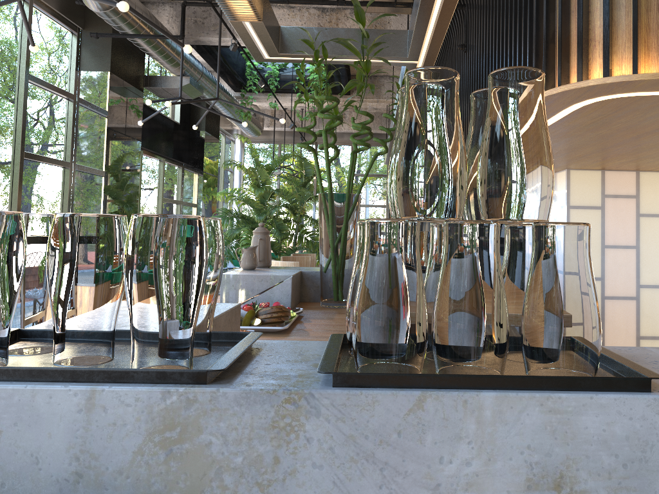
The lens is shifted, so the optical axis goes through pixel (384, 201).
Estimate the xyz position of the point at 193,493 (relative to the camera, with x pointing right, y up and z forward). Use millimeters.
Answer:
(-225, -345, 675)

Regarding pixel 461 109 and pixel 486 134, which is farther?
pixel 461 109

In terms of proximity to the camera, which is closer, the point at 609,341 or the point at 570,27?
the point at 570,27

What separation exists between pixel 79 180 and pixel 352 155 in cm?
551

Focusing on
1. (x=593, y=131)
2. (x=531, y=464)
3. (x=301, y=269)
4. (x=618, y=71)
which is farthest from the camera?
(x=593, y=131)

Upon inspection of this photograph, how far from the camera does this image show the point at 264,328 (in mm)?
1880

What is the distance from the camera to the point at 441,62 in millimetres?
6345

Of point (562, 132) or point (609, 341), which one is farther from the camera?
point (609, 341)

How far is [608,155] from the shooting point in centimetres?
439

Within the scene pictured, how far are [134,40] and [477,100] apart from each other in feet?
21.4

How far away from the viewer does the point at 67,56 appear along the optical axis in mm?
6757

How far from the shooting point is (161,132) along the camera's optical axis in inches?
371

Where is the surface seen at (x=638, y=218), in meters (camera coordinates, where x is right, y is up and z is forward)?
(2.34, -0.16, 5.27)

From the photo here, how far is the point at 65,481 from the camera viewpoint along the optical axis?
672 mm

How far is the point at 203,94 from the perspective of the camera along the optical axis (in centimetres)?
898

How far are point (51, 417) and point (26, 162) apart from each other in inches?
250

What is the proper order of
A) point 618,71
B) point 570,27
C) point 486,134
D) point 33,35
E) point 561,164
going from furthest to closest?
point 33,35 → point 561,164 → point 570,27 → point 618,71 → point 486,134

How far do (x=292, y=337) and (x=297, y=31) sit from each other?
1754 millimetres

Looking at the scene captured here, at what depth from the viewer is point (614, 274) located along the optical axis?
523 centimetres

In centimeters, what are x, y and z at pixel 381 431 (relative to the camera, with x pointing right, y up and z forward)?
(0, -28, 69)

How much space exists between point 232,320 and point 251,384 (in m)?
0.73

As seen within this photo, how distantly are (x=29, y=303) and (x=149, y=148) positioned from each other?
8.78m

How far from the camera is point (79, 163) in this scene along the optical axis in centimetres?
684
